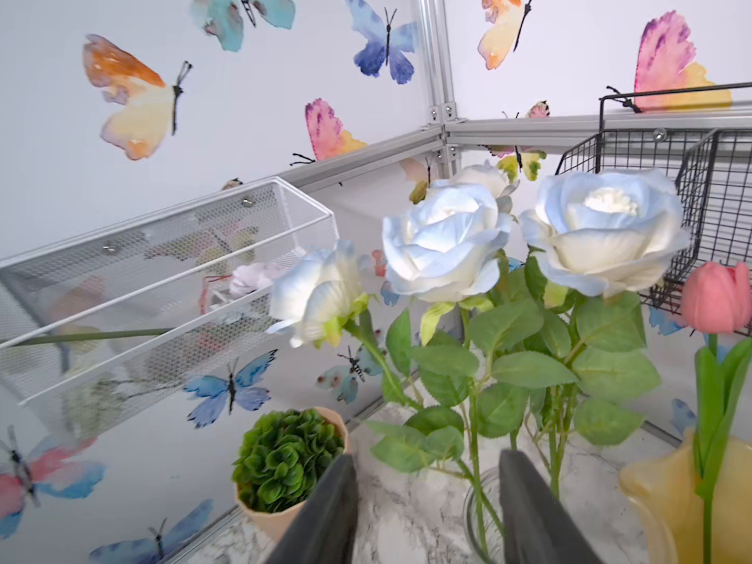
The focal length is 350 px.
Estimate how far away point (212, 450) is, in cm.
53.4
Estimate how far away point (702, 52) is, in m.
0.343
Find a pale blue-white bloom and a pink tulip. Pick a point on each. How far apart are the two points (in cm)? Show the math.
Pale blue-white bloom: at (608, 234), depth ≈ 16.8 cm
Pink tulip: at (716, 309), depth ≈ 21.8 cm
Gap across the image ≈ 10.1 cm
Depth gap = 21.8 - 16.8 = 5.0 cm
Straight-line distance = sqrt(gap across the image^2 + depth gap^2) = sqrt(10.1^2 + 5.0^2) = 11.3 cm
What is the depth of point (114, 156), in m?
0.385
